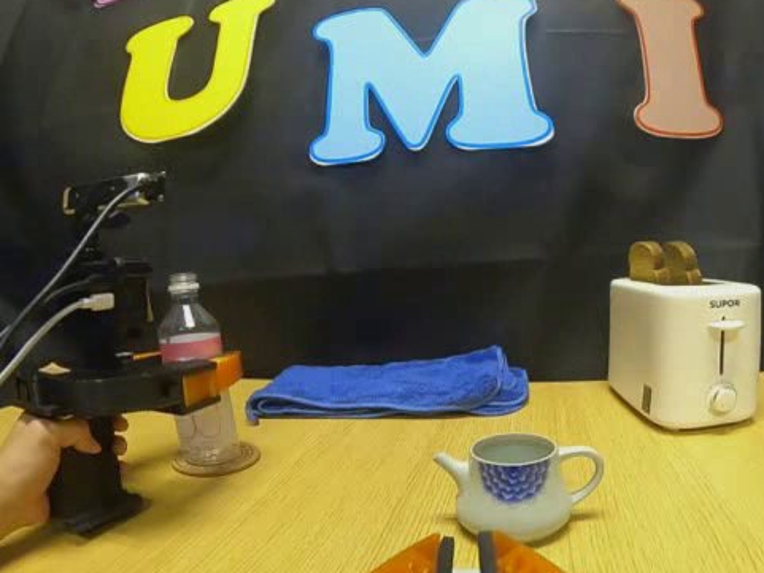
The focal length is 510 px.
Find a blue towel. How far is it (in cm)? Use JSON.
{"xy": [467, 383], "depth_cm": 60.4}
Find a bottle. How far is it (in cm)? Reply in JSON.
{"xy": [192, 340], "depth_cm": 40.5}
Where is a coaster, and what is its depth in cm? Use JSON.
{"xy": [248, 451], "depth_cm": 46.3}
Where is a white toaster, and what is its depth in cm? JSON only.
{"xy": [686, 327], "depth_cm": 45.3}
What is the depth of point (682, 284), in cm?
51.9
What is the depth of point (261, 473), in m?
0.421
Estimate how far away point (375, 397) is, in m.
0.592
